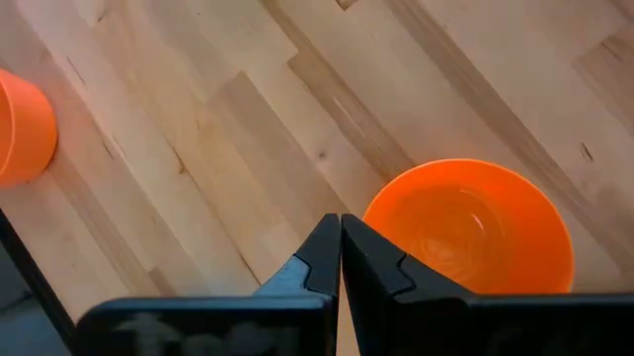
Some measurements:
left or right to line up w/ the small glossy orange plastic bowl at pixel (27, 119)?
left
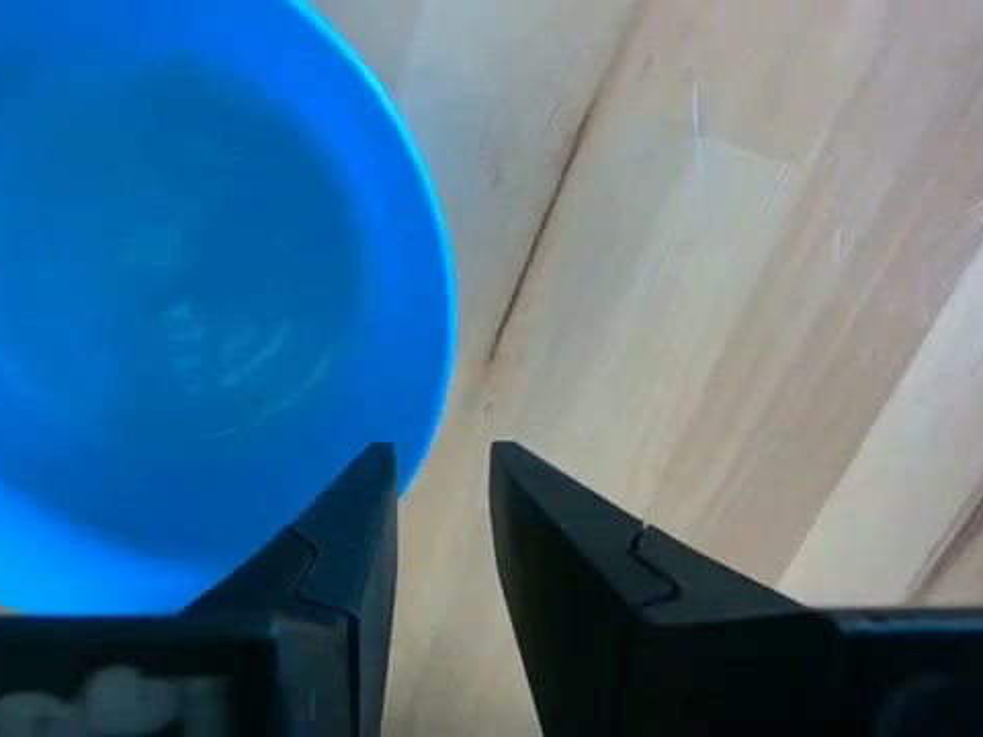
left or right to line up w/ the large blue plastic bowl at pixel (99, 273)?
left
